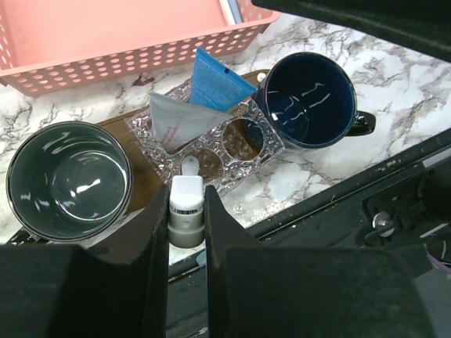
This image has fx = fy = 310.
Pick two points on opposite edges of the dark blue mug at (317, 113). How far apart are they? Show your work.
Actual span ≈ 8.8 cm
Edges: (282, 60), (336, 142)
Apparent span = √((336 − 282)² + (142 − 60)²) = 98 px
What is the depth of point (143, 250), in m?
0.07
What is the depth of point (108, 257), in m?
0.07
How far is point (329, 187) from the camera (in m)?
0.39
